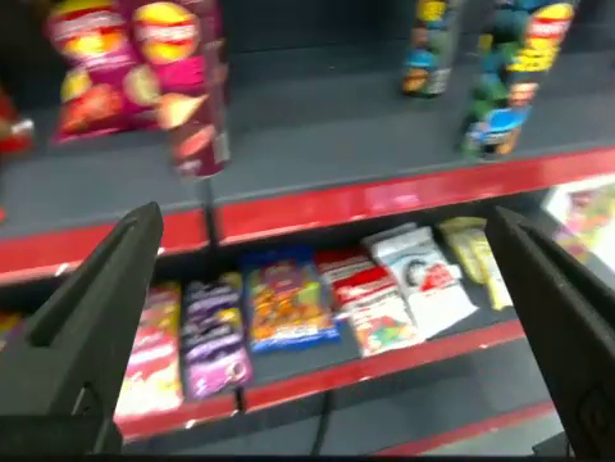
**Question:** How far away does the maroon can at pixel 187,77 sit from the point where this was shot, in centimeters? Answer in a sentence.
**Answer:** Looking through the camera, the maroon can at pixel 187,77 is about 41.2 centimeters away.

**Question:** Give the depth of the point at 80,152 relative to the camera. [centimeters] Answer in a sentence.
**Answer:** Looking through the camera, the point at 80,152 is about 52.8 centimeters away.

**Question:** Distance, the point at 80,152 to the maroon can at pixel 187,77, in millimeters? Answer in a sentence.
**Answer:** A string stretched from the point at 80,152 to the maroon can at pixel 187,77 would measure 213 millimeters.

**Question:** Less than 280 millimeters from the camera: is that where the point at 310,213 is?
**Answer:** no

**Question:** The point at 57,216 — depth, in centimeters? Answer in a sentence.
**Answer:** The point at 57,216 is at a depth of 42.4 centimeters.

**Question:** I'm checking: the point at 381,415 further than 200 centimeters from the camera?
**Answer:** no

